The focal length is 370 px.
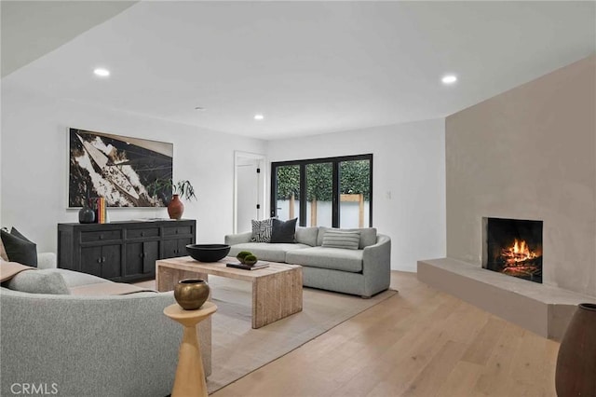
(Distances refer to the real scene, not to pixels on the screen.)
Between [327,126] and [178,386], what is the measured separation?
17.1ft

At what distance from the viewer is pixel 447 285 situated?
172 inches

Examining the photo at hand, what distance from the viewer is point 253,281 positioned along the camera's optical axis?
10.4 feet

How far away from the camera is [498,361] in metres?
2.50

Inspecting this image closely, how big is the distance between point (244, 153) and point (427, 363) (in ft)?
17.8

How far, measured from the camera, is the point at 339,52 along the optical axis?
3.09 metres

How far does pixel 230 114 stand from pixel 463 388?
4350mm

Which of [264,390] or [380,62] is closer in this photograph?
[264,390]

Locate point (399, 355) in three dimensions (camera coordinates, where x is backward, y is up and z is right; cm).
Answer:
(-257, -109, 71)

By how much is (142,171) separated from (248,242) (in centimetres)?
187

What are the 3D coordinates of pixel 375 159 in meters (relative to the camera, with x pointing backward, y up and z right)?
(-6.23, 0.65, 1.31)

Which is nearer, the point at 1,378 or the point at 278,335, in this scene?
the point at 1,378

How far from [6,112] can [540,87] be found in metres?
5.61

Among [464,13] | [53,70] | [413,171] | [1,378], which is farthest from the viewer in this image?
[413,171]

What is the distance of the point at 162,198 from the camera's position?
18.6 feet

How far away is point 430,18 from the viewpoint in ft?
8.25

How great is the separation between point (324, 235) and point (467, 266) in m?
1.86

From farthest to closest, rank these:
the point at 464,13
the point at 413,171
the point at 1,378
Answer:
the point at 413,171 → the point at 464,13 → the point at 1,378

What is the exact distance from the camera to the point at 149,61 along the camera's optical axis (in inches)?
129

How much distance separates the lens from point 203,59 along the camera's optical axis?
3.23 meters

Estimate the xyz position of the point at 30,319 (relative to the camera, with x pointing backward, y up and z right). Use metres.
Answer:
(-1.50, -0.49, -1.08)

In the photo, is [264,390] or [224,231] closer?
[264,390]

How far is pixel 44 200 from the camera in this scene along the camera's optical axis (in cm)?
444
